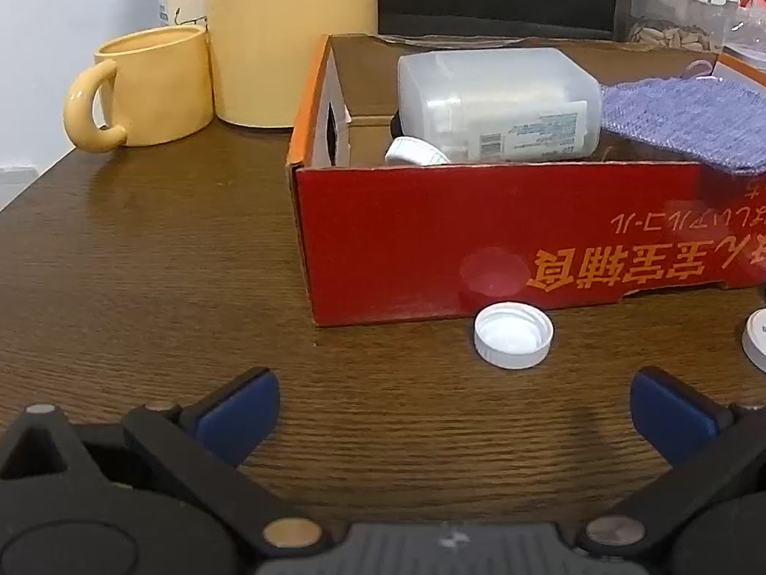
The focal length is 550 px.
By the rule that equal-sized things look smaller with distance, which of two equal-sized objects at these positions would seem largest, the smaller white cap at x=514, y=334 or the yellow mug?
the smaller white cap
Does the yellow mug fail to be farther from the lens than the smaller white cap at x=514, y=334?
no
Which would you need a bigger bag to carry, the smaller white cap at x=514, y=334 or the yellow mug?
the yellow mug
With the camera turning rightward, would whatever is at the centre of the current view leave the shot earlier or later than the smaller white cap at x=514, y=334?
earlier
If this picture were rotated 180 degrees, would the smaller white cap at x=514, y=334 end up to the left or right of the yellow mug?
left
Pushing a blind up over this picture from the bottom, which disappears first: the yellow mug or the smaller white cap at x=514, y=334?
the smaller white cap
